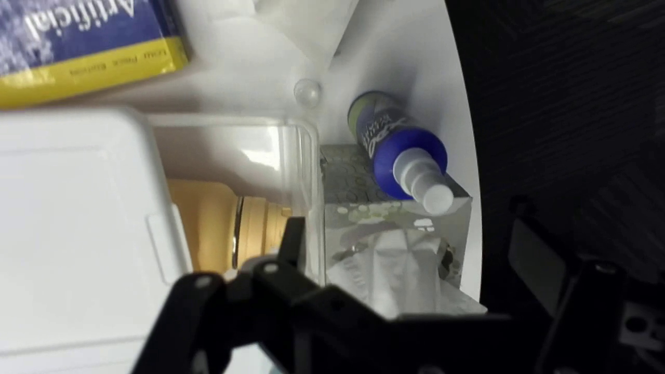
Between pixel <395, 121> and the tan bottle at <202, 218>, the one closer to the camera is pixel <395, 121>.
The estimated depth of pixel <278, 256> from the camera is 4.9 inches.
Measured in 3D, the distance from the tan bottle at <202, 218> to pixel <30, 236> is 4.4 inches.
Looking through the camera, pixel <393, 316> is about 10.4 inches away.
